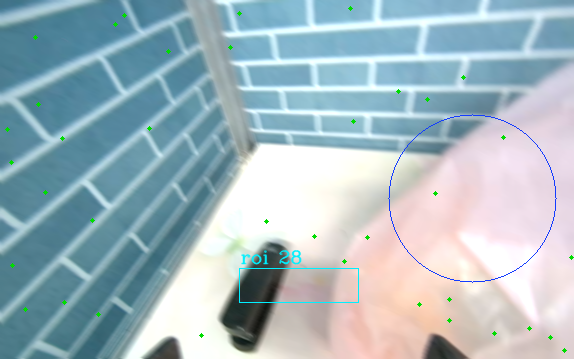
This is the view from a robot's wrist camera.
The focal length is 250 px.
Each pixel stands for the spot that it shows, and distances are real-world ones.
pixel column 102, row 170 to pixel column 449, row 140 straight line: 504 millimetres
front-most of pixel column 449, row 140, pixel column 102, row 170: pixel column 102, row 170
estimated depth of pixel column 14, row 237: 224 millimetres
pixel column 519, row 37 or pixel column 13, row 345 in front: pixel column 13, row 345
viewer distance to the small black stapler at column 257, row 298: 235 millimetres
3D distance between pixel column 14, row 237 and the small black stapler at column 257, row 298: 214 millimetres
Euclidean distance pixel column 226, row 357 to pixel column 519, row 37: 490 millimetres
